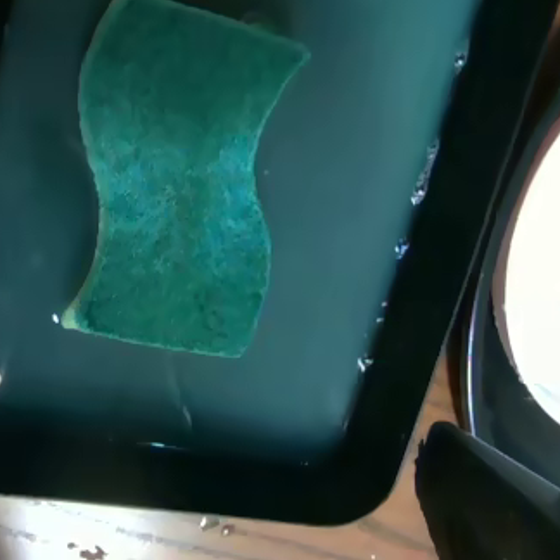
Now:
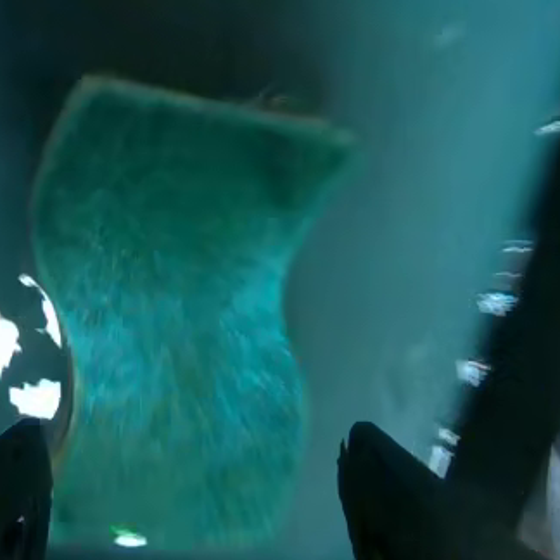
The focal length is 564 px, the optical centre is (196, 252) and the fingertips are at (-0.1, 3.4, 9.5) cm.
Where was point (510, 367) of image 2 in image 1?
[424, 243]
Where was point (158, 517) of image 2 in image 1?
[158, 325]
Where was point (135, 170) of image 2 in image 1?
[155, 52]
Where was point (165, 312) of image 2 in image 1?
[171, 160]
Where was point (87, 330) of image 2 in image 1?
[113, 173]
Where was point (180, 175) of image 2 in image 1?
[186, 58]
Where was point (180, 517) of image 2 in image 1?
[174, 327]
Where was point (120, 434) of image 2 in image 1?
[132, 256]
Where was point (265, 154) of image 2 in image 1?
[245, 50]
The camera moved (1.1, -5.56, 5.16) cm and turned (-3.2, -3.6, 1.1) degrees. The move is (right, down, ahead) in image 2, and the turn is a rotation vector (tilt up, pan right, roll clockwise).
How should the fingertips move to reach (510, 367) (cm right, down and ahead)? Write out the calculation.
Match in image 1: (424, 243)
Lens distortion: small
Corrected for the turn = (424, 243) rotated by (3.2, 3.6, -1.1) degrees = (467, 206)
Disparity in y = 206 - 367 = -161 px
Pixels from centre = 206 - 252 = -46 px
Depth = (focal length * move down - pixels from centre * move ahead) / disparity = (564 * (-5.56) - (-46) * 5.16) / (-161) = (-3135.84 - (-237.36)) / (-161) = -2898.48 / (-161) = 18.0 cm
Right of the camera = (x - centre x) * depth / focal length = (510 - 196) * 18.0 / 564 = 10.0 cm
Down from the camera = (y - centre y) * depth / focal length = (367 - 252) * 18.0 / 564 = 3.7 cm
Offset = (right, down, depth) - fingertips = (10.0, 3.7, 18.0) - (-0.1, 3.4, 9.5) = (10.1, 0.3, 8.5) cm
Is that point where the fingertips would close? no
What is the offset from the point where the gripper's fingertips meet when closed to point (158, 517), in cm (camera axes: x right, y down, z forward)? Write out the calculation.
Match in image 1: (158, 325)
Lens distortion: small
Corrected for the turn = (158, 325) rotated by (3.2, 3.6, -1.1) degrees = (195, 293)
Disparity in y = 293 - 517 = -224 px
Pixels from centre = 293 - 252 = 41 px
Depth = (focal length * move down - pixels from centre * move ahead) / disparity = (564 * (-5.56) - 41 * 5.16) / (-224) = (-3135.84 - 211.56) / (-224) = -3347.4 / (-224) = 14.9 cm
Right of the camera = (x - centre x) * depth / focal length = (158 - 196) * 14.9 / 564 = -1.0 cm
Down from the camera = (y - centre y) * depth / focal length = (517 - 252) * 14.9 / 564 = 7.0 cm
Offset = (right, down, depth) - fingertips = (-1.0, 7.0, 14.9) - (-0.1, 3.4, 9.5) = (-0.9, 3.6, 5.4) cm
Is that point where the fingertips would close? no
